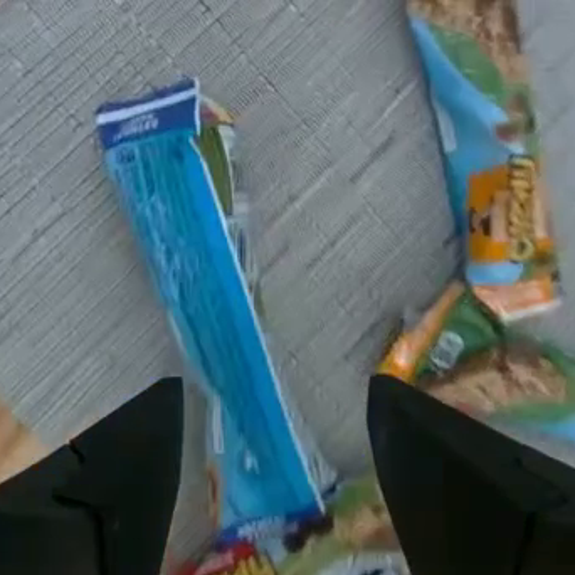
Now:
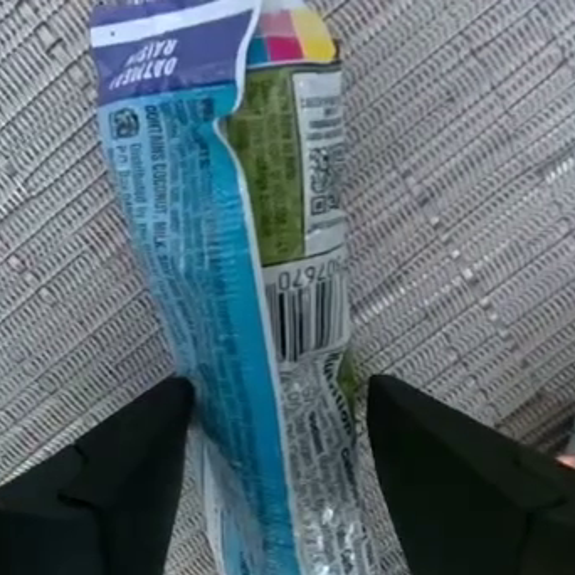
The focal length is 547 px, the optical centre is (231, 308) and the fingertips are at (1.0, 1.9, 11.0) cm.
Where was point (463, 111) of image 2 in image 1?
[304, 150]
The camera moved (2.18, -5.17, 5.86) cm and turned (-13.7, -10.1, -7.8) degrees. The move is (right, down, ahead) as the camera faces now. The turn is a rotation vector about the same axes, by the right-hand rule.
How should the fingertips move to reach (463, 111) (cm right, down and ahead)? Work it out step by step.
Match in image 1: (304, 150)
Lens distortion: small
With the camera's turn undone = (304, 150) rotated by (13.7, 10.1, 7.8) degrees = (454, 4)
Disparity in y = 4 − 111 = -107 px
Pixels from centre = 4 − 308 = -304 px
Depth = (focal length × move down − pixels from centre × move ahead) ÷ disparity = (547 × (-5.17) − (-304) × 5.86) ÷ (-107) = (-2827.99 − (-1781.44)) ÷ (-107) = -1046.55 ÷ (-107) = 9.8 cm
Right of the camera = (x − centre x) × depth ÷ focal length = (463 − 231) × 9.8 ÷ 547 = 4.2 cm
Down from the camera = (y − centre y) × depth ÷ focal length = (111 − 308) × 9.8 ÷ 547 = -3.5 cm
Offset = (right, down, depth) − fingertips = (4.2, -3.5, 9.8) − (1.0, 1.9, 11.0) = (3.2, -5.4, -1.2) cm
Between the fingers? no
